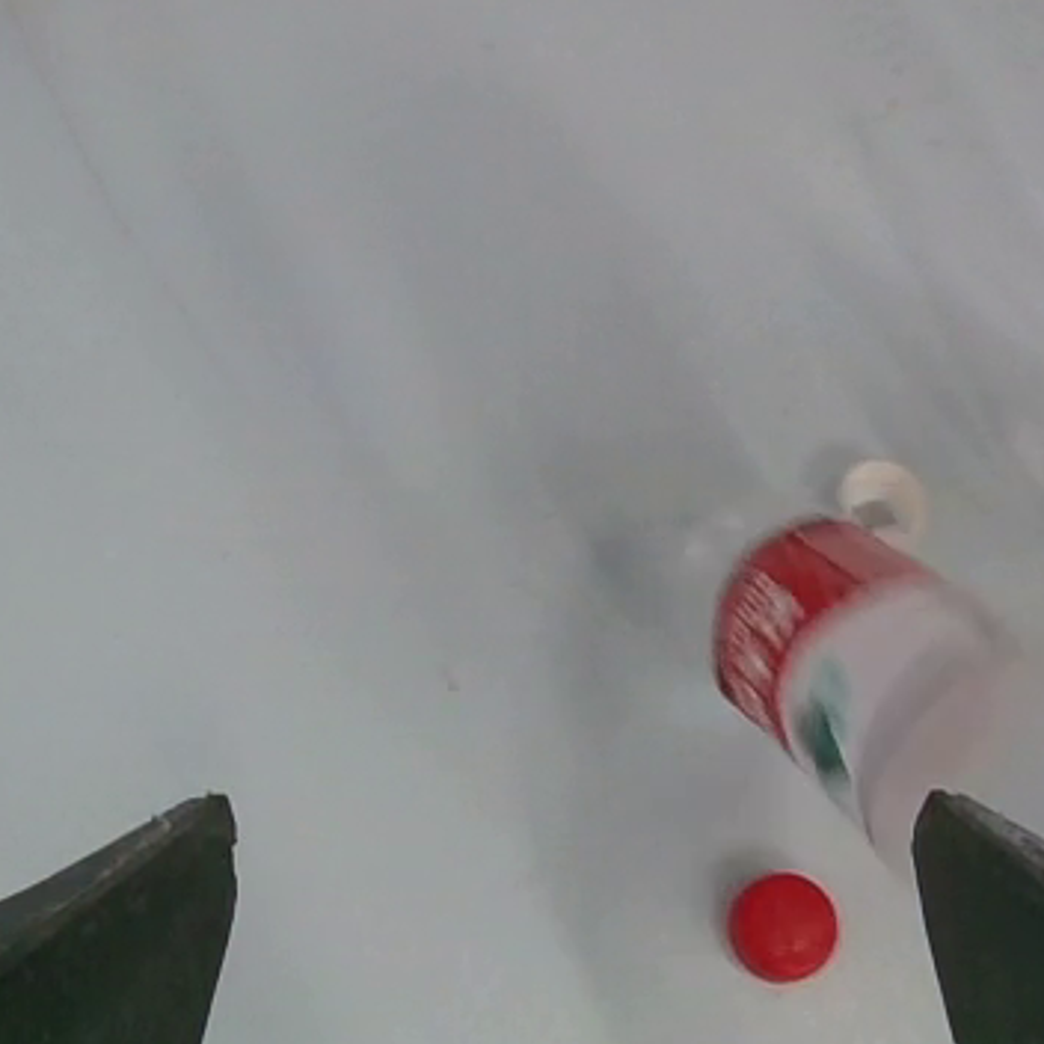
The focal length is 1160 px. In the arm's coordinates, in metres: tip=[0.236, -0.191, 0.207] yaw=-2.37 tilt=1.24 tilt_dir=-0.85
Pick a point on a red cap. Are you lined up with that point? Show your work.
Red cap: pixel (784, 923)
Where the gripper would land, going straight down: (472, 987)
Offset right in the image ≈ 0.092 m
Offset up in the image ≈ 0.018 m
Image right, in the arm's axes = (cos(yaw), sin(yaw)) = (cos(-2.37), sin(-2.37)) = (-0.717, -0.697)
Image up, in the arm's axes = (-sin(yaw), cos(yaw)) = (0.697, -0.717)
Move = offset right × image right + offset up × image up = 0.092 × (-0.717, -0.697) + 0.018 × (0.697, -0.717) = (-0.053, -0.077) m
New position = tip + move = (0.236, -0.191) + (-0.053, -0.077) = (0.183, -0.268) m
Distance to move = √((-0.053)² + (-0.077)²) = 0.093 m
Lined up (within 0.02 m)? 0.093 ≥ 0.02, so no
